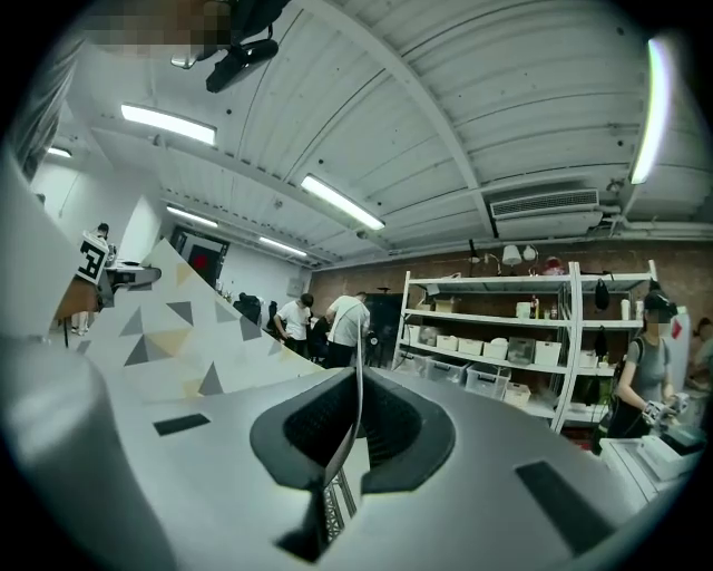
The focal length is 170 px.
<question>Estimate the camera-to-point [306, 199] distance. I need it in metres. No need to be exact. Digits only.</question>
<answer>2.3</answer>
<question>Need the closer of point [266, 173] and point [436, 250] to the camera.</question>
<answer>point [266, 173]</answer>
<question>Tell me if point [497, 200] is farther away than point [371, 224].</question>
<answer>No</answer>
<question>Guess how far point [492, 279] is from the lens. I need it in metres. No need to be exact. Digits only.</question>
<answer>1.5</answer>
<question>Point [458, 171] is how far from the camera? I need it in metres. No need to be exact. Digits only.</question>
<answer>1.4</answer>
